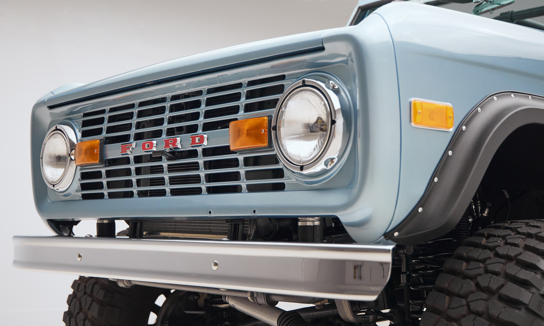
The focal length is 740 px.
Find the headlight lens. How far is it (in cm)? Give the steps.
Location: (303, 125)
Edges: (298, 164), (308, 86)
Size in pixels = √((308 − 298)² + (164 − 86)²) = 79 px
Physical size ≈ 17.6 cm
Depth = focal length × physical size ÷ size in pixels = 740 × 17.6 ÷ 79 = 164.9 cm
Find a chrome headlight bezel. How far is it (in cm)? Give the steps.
Location: (333, 134)
Edges: (314, 80), (314, 175)
Size in pixels = 175 − 80 = 95 px
Physical size ≈ 20.8 cm
Depth = focal length × physical size ÷ size in pixels = 740 × 20.8 ÷ 95 = 162.0 cm
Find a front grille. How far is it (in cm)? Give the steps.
Location: (186, 161)
Edges: (80, 169), (272, 112)
Size in pixels = √((272 − 80)² + (169 − 112)²) = 200 px
Physical size ≈ 53.0 cm
Depth = focal length × physical size ÷ size in pixels = 740 × 53.0 ÷ 200 = 196.1 cm
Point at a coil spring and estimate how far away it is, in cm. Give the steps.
Location: (434, 259)
Edges: (410, 315), (468, 209)
Size in pixels = √((468 − 410)² + (315 − 209)²) = 121 px
Physical size ≈ 32.5 cm
Depth = focal length × physical size ÷ size in pixels = 740 × 32.5 ÷ 121 = 198.8 cm
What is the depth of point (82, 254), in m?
1.991
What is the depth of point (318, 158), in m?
1.629
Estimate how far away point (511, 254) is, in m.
1.613
